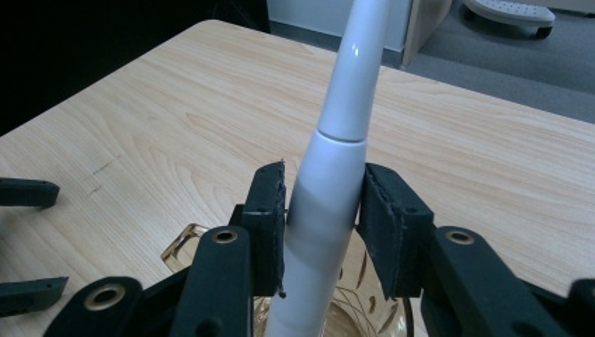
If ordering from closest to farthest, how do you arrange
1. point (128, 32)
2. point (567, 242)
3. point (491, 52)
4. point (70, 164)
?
point (567, 242) → point (70, 164) → point (128, 32) → point (491, 52)

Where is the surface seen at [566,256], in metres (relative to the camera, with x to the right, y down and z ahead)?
(0.180, 0.059, 0.202)

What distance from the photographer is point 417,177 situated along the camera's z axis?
0.255m

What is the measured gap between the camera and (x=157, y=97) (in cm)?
35.9

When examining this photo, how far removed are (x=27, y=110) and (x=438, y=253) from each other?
1419 millimetres

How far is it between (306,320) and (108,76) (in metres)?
0.423

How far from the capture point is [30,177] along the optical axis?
0.294 m

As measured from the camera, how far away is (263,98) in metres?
0.338

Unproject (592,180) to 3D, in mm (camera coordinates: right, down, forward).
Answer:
(232, 10, 238)

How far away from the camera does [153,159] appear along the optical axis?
295mm

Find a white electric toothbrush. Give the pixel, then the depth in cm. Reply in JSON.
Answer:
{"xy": [336, 174], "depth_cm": 8.7}

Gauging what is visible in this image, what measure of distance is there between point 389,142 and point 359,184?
0.204m

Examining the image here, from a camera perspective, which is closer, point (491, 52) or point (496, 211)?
point (496, 211)

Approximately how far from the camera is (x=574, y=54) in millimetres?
1311

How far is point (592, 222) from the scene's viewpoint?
21.6cm

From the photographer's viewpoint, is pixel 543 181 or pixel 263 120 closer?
pixel 543 181

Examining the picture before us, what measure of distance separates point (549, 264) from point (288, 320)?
19.3 centimetres

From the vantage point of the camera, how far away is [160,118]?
33.3 centimetres
